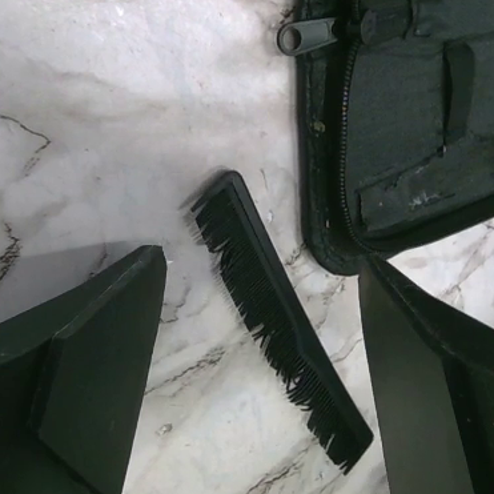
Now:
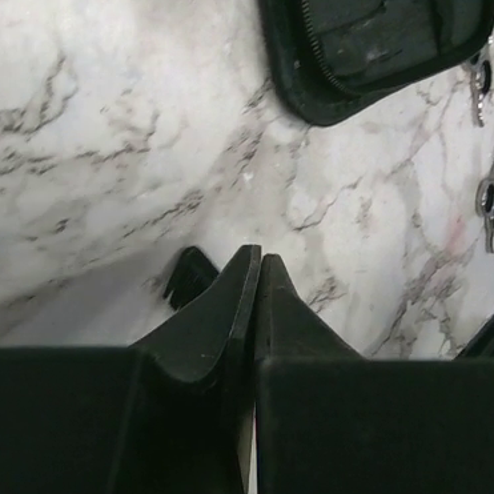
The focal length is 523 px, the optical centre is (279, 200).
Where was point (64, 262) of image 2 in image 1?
hidden
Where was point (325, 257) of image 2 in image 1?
[347, 389]
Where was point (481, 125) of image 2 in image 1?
out of view
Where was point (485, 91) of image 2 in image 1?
out of view
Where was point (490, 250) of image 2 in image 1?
out of view
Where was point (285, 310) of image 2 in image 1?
on the gripper
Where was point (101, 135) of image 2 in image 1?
hidden
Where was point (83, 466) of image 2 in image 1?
on the gripper
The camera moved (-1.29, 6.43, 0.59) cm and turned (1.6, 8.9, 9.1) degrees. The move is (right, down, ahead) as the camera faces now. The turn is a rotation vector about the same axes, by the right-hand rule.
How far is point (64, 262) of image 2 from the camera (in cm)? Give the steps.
Same point in image 1: hidden, so can't triangulate
Depth by eye ≈ 13.7 cm
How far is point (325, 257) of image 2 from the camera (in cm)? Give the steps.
Same point in image 1: (347, 389)
Lens distortion: small
With the camera's turn undone = (347, 389) rotated by (-1.6, -8.9, -9.1) degrees = (296, 396)
Disparity in y = 396 - 257 = 139 px
Pixels from centre = 396 - 200 = 196 px
Depth = (focal length × move down - pixels from centre × move ahead) / disparity = (523 × 6.43 - 196 × 0.59) / 139 = (3362.89 - 115.64) / 139 = 3247.25 / 139 = 23.4 cm
